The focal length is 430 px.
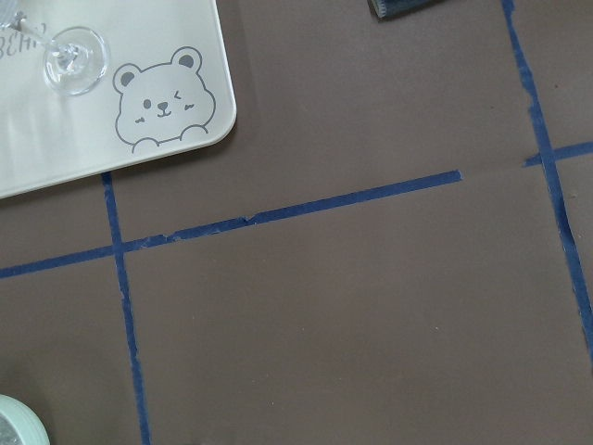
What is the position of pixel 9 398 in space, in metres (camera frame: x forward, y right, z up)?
(0.392, -0.265, -0.163)

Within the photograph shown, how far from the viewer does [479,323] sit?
0.363 meters

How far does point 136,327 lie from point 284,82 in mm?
271

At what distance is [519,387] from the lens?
35.4cm

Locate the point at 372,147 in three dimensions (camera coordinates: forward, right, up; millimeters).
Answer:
(387, 68, 66)

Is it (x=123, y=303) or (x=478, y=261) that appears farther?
(x=123, y=303)

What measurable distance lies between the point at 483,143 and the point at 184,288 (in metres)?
0.300

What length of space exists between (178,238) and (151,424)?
174mm

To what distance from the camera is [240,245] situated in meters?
0.398

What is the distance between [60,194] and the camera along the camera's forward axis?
42.9cm

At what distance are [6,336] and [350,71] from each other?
425 mm

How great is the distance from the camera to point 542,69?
37.0 centimetres

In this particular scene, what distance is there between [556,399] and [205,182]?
1.168 feet

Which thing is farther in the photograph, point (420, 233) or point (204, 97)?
point (204, 97)

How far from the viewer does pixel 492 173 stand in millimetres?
370

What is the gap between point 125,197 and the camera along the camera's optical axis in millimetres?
418

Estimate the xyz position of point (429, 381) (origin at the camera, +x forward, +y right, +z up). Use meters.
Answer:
(0.365, 0.112, -0.137)

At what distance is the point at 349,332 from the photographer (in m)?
0.378

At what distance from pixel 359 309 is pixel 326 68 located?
0.223 meters

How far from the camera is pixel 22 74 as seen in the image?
44.4 cm
